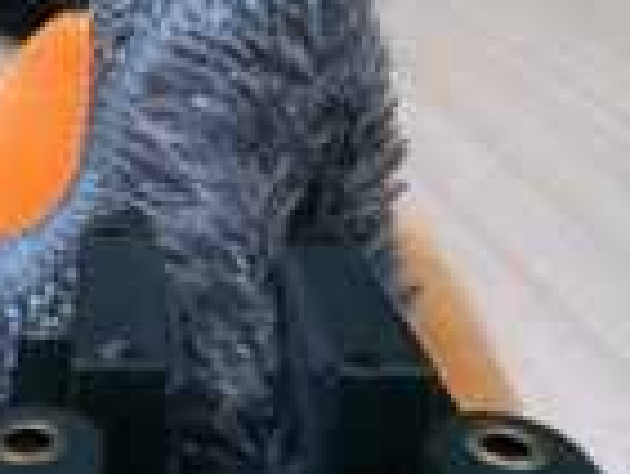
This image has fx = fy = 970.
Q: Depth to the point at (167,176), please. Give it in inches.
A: The camera is 3.7 inches from the point at (167,176).
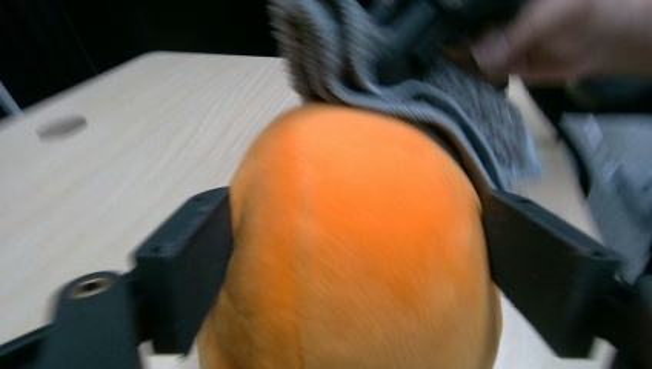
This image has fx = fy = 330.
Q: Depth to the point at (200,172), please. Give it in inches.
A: The camera is 11.7 inches from the point at (200,172).
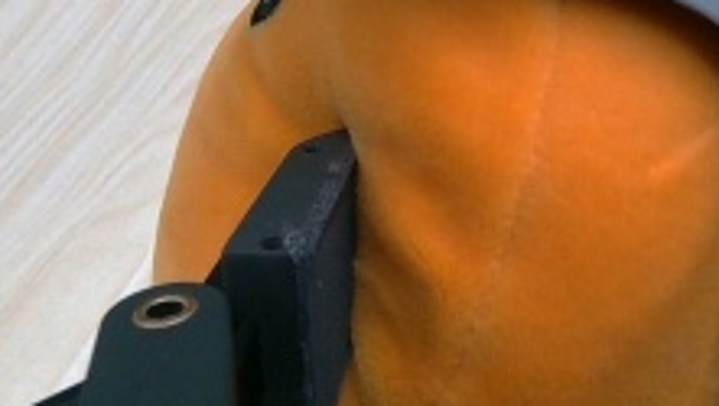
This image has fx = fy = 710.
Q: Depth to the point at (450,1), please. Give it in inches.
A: The camera is 3.1 inches from the point at (450,1).
